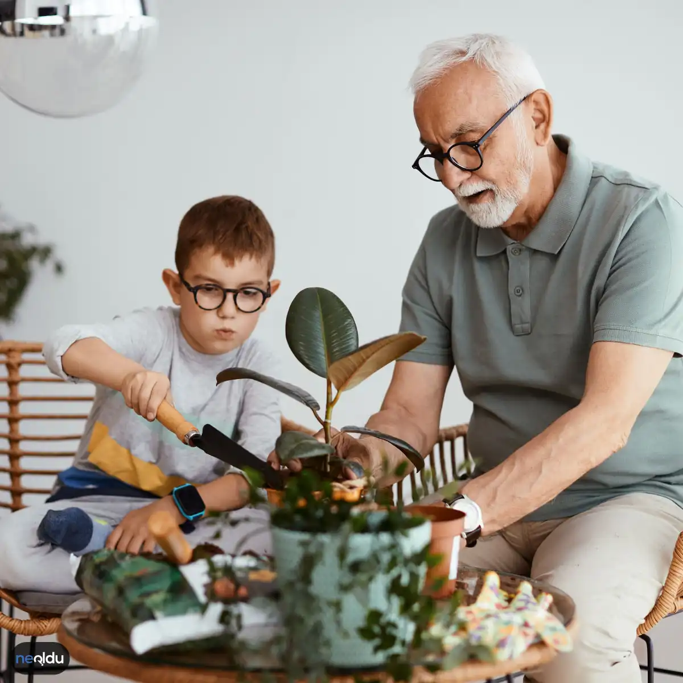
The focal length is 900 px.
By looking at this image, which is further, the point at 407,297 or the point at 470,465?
the point at 407,297

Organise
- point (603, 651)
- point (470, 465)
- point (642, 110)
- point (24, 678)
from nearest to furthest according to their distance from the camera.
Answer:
point (470, 465) → point (603, 651) → point (24, 678) → point (642, 110)

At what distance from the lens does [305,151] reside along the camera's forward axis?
3.64m

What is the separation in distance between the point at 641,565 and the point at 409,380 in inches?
24.1

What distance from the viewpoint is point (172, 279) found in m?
1.85

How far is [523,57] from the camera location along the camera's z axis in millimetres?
1565

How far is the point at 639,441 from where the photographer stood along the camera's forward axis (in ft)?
5.04

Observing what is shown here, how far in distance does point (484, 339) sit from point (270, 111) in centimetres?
224

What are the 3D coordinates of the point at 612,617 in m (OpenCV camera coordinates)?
(0.37, 0.38, 1.24)

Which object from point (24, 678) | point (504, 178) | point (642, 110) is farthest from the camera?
point (642, 110)

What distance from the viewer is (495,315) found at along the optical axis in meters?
1.67

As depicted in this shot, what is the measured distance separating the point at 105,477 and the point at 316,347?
0.82 metres

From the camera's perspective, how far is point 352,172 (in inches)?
143

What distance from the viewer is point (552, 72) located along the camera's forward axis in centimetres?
354

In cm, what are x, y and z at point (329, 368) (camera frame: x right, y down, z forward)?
(-1, 3, 102)

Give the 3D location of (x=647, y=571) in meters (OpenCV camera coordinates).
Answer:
(0.45, 0.34, 1.33)

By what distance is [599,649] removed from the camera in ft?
3.97

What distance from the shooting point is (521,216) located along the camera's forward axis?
5.41 ft

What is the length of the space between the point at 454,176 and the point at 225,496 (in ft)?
2.25

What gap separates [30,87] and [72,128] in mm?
2852

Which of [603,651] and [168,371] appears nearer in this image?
[603,651]

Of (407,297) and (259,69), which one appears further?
(259,69)

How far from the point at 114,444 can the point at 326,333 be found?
808 millimetres
